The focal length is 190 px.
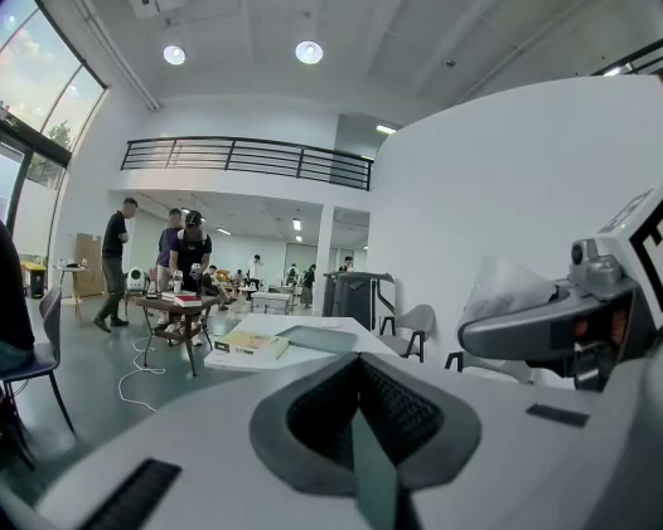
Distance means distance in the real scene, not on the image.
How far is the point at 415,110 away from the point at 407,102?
265 mm

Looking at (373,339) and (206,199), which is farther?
(206,199)

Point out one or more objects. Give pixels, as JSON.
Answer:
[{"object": "cup", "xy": [506, 291]}]

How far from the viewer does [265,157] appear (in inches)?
142.68

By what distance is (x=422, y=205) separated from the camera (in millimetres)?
1989

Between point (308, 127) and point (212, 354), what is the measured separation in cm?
475.0

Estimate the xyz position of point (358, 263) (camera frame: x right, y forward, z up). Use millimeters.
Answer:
(888, 6182, 39)

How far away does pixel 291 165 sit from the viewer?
3.709 meters

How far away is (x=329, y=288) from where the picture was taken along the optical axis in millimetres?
2861

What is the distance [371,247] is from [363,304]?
5.252ft

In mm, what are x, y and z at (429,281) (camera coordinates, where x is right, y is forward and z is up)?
(997, 1783, -174)

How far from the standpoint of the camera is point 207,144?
3467 mm

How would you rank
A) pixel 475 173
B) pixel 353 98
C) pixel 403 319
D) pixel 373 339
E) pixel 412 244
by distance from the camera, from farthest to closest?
pixel 353 98, pixel 412 244, pixel 403 319, pixel 475 173, pixel 373 339

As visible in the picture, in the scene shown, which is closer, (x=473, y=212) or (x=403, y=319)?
(x=473, y=212)

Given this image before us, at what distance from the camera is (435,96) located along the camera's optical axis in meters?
3.303

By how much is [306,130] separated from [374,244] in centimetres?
311.1

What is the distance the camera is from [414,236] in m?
2.120

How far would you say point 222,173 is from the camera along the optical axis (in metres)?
3.393
